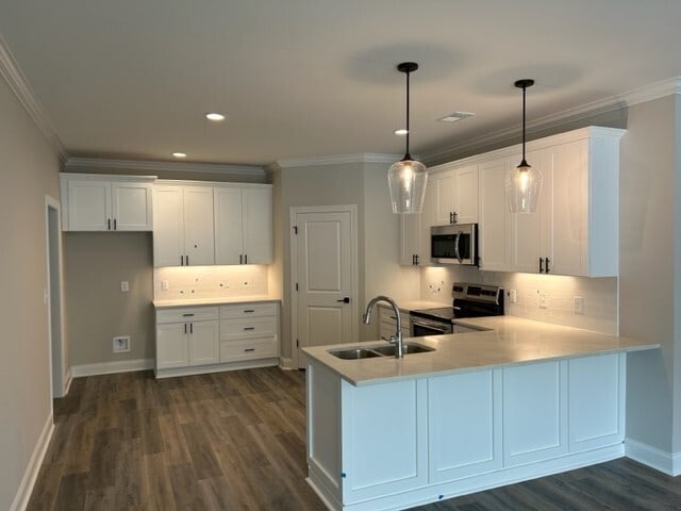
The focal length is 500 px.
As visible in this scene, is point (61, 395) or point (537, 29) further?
point (61, 395)

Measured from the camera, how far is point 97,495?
3.19 meters

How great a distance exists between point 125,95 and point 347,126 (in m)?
1.82

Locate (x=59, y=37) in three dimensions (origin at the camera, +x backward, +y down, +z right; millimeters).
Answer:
(-2516, -1096, -1417)

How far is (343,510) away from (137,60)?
9.21 feet

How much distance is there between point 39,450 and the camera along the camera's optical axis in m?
3.67

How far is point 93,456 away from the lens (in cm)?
379

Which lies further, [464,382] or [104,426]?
[104,426]

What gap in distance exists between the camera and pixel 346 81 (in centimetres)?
322

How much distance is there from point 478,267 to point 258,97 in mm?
2711

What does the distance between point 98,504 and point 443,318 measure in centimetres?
305

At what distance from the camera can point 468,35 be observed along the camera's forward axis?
253 cm

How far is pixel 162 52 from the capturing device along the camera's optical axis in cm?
273

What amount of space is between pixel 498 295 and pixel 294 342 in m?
2.60

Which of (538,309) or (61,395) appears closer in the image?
(538,309)

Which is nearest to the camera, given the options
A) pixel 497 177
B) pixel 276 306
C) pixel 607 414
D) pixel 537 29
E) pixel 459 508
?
pixel 537 29

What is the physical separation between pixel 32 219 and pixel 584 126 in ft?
14.1

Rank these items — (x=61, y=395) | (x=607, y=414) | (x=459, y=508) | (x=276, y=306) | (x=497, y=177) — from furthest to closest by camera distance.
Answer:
(x=276, y=306), (x=61, y=395), (x=497, y=177), (x=607, y=414), (x=459, y=508)

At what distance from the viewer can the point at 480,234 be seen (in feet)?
15.1

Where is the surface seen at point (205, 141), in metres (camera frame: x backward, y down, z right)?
(-5.00, -1.14, -1.35)

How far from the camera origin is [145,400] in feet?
16.7

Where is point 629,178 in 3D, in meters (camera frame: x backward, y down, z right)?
(-3.57, -0.55, 2.07)

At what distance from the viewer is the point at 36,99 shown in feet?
11.7
